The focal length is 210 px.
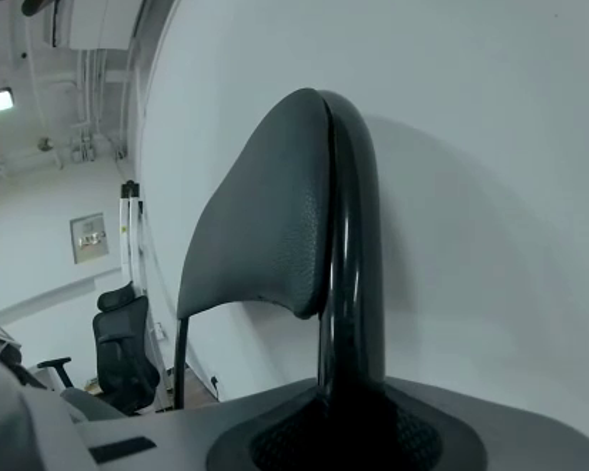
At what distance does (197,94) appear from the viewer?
48.5 cm

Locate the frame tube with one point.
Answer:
(351, 286)

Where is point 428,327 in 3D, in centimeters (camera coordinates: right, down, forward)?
(12.9, 8.9, 17.1)

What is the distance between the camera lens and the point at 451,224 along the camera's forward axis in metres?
0.14

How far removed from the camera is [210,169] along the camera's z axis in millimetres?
464

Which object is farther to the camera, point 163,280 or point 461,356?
point 163,280

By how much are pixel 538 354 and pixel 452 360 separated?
8.3 cm

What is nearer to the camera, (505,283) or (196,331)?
(505,283)

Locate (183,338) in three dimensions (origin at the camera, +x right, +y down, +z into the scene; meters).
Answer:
(-0.212, 0.180, 0.365)

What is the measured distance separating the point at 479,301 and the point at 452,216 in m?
0.08

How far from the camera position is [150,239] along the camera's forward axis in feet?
6.14

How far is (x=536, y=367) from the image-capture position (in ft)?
0.29

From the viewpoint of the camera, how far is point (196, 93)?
493 millimetres

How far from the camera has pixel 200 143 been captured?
19.44 inches

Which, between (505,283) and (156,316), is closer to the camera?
(505,283)

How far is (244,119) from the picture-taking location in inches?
13.36

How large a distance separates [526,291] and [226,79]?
0.52m
